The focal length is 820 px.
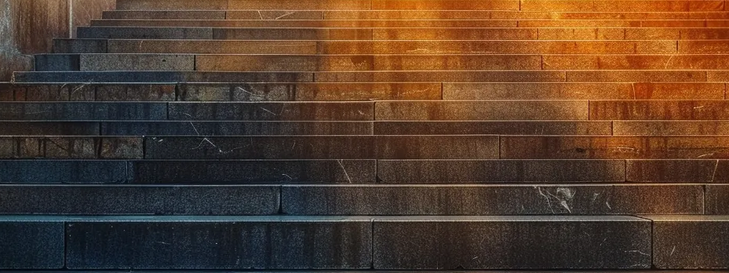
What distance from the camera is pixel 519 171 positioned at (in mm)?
5278

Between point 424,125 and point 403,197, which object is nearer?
point 403,197

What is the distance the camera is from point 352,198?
5.01 meters

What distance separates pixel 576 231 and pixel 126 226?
7.96ft

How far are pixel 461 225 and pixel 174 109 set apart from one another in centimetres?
288

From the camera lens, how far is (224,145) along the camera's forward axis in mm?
5731

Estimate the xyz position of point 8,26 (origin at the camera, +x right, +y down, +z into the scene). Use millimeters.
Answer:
(-3021, -957, 7457)

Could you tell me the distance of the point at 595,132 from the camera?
5.72m

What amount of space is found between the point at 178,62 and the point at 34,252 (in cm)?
306

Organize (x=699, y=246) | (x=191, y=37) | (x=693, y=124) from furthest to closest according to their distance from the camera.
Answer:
(x=191, y=37)
(x=693, y=124)
(x=699, y=246)

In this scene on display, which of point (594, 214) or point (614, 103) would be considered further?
point (614, 103)

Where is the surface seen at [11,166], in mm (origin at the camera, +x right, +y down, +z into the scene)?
(-2246, 184, 5653)

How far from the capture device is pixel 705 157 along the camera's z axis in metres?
5.26

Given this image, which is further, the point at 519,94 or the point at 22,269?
the point at 519,94

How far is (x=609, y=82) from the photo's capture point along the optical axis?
647 centimetres

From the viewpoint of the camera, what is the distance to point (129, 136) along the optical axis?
19.1 feet

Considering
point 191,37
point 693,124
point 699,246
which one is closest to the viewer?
point 699,246

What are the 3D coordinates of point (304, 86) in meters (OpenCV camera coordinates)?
(-0.46, -0.40, 6.68)

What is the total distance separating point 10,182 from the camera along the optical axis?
568cm

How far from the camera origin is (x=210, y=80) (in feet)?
23.2

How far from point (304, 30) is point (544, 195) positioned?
152 inches

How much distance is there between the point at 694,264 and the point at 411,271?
153 cm

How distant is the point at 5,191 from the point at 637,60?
496 centimetres
